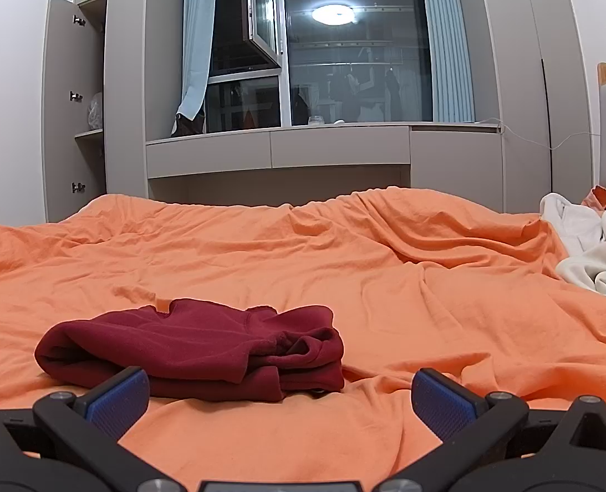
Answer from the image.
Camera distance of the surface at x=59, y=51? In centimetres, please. about 195.4 centimetres
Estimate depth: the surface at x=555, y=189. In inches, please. about 71.0 inches
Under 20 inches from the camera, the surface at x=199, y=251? no
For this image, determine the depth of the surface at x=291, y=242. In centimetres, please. about 105.0 centimetres
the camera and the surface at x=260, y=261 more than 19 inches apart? yes
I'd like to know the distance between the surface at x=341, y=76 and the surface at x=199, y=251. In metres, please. about 2.111 metres
